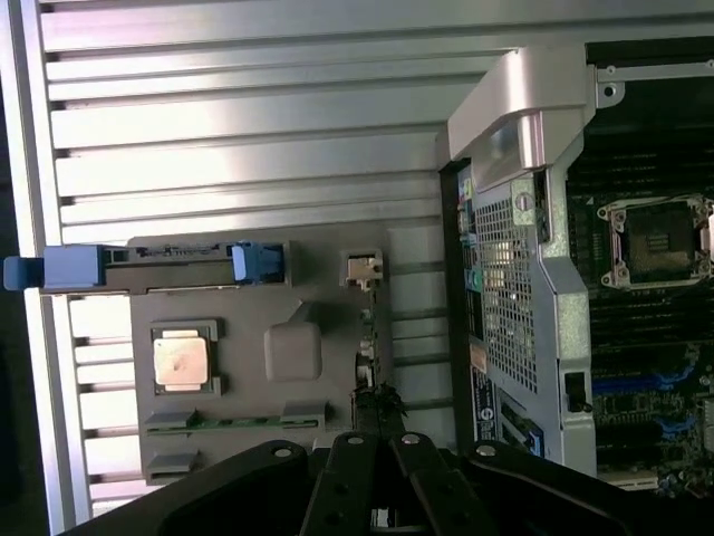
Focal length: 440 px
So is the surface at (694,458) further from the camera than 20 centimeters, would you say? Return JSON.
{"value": true}
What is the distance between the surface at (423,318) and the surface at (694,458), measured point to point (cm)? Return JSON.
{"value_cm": 26.1}
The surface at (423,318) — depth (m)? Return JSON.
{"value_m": 0.380}
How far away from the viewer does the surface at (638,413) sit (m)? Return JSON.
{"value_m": 0.370}
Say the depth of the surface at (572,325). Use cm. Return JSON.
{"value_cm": 21.2}
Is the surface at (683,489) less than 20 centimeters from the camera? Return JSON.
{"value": false}
